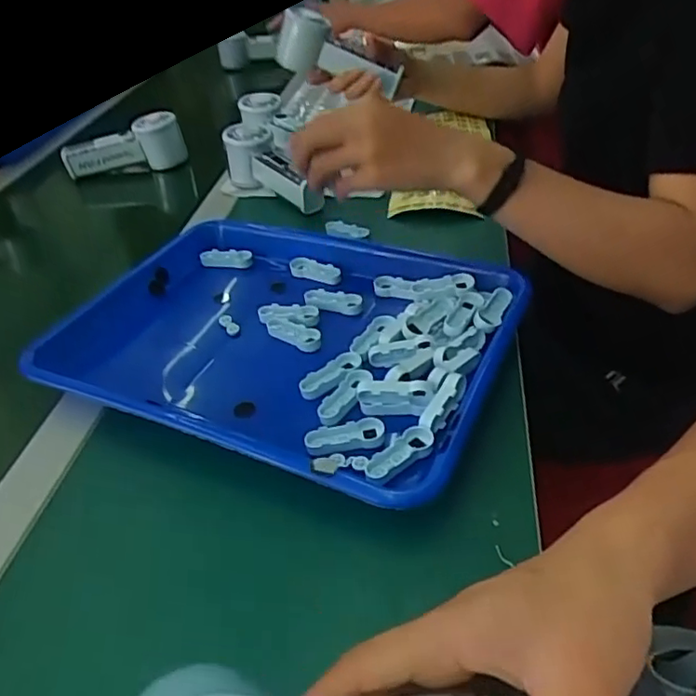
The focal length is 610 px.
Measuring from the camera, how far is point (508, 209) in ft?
1.466

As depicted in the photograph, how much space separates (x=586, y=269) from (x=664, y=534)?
27.1cm

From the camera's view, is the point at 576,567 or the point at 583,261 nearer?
the point at 576,567

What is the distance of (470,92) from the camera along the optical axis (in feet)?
2.336

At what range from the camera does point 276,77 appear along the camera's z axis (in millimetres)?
880

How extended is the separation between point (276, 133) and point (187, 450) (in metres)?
0.438

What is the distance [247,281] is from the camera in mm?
533

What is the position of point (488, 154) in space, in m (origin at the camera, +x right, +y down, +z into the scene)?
(0.101, -0.139, 0.438)

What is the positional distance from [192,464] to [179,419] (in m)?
0.036

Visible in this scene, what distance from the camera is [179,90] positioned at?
1.112m

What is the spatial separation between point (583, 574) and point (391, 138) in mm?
296

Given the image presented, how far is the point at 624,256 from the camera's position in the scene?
0.455 m

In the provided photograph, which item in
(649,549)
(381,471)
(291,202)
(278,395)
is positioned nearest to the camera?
(649,549)

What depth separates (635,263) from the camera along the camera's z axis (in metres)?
0.460

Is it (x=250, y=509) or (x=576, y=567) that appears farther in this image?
(x=250, y=509)

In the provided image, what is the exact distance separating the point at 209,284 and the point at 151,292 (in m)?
0.050

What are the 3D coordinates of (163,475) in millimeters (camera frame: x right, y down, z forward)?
(-118, 81, 389)

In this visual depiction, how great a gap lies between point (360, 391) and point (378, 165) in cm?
15.1

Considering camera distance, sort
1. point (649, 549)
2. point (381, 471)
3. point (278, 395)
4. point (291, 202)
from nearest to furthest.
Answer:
point (649, 549) < point (381, 471) < point (278, 395) < point (291, 202)

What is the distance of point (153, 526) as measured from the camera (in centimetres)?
36.7

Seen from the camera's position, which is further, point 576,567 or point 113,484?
point 113,484

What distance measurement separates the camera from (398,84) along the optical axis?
685mm

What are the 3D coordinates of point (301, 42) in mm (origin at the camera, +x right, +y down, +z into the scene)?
(-47, -312, 622)
